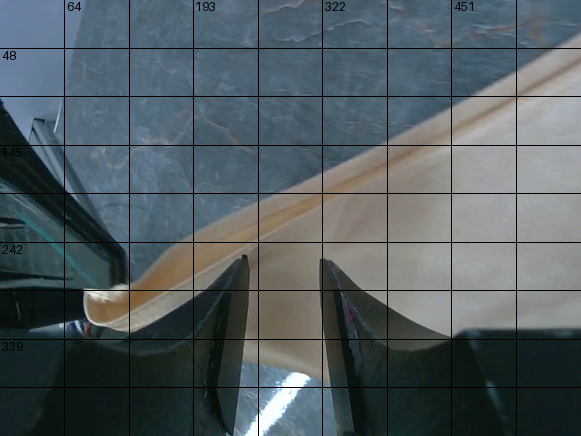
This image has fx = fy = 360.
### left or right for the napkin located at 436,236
Right

